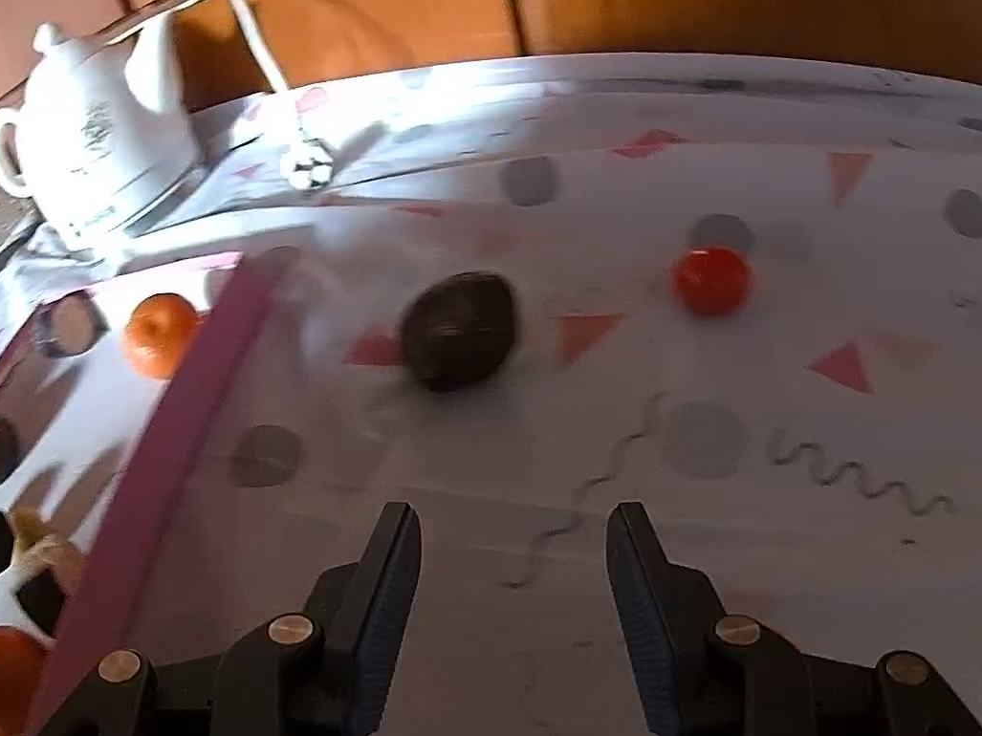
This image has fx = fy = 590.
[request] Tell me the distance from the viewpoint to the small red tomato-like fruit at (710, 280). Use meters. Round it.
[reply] 0.22m
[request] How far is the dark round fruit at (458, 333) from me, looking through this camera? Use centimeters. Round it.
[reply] 20cm
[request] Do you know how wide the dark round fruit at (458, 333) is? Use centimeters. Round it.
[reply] 5cm
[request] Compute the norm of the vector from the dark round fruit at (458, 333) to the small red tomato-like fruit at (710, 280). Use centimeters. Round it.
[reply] 10cm
